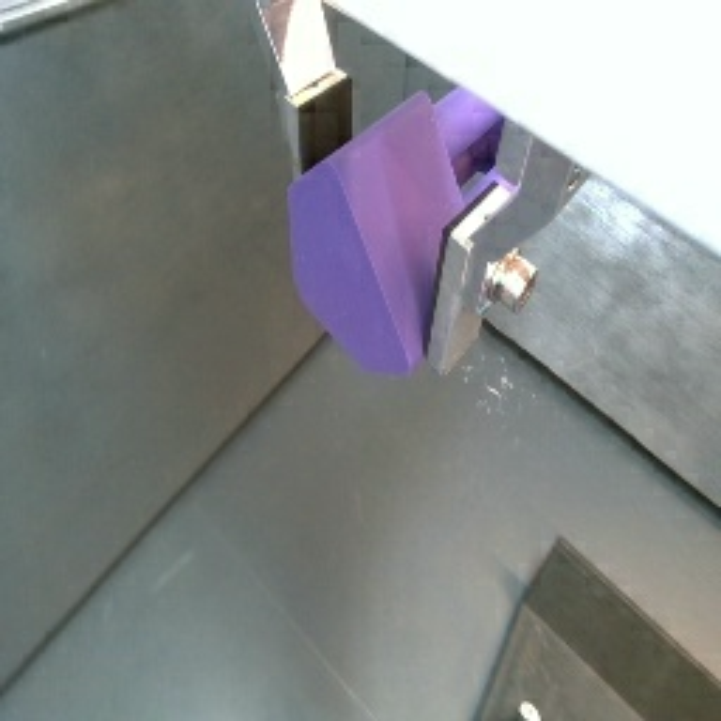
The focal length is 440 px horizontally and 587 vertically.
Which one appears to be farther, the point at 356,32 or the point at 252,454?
the point at 356,32

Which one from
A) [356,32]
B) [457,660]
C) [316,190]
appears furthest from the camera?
[356,32]

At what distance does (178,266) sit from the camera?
286mm

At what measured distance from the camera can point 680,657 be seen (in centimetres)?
25.2

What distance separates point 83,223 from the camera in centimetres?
25.0

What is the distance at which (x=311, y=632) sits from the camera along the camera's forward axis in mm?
269

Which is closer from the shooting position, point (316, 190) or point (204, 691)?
point (316, 190)

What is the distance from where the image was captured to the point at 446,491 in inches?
12.69

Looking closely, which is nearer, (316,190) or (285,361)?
(316,190)

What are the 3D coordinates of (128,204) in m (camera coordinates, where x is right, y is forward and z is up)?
(-0.135, 0.265, 0.072)

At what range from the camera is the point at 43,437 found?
240mm

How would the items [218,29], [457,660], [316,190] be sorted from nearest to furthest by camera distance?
[316,190] < [457,660] < [218,29]

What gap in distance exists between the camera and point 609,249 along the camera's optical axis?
35.8cm

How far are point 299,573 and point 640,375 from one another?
28.9 cm

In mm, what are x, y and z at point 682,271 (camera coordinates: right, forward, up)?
(258, 341, 54)

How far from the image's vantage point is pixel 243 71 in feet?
1.02

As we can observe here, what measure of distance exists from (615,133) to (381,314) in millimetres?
84

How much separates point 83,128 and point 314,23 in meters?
0.18

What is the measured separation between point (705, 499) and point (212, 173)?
416 mm

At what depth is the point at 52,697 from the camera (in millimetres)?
238

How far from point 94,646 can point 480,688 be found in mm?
228

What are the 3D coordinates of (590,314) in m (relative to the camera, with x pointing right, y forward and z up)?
(0.197, 0.364, 0.031)

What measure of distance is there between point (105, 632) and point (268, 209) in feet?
0.76
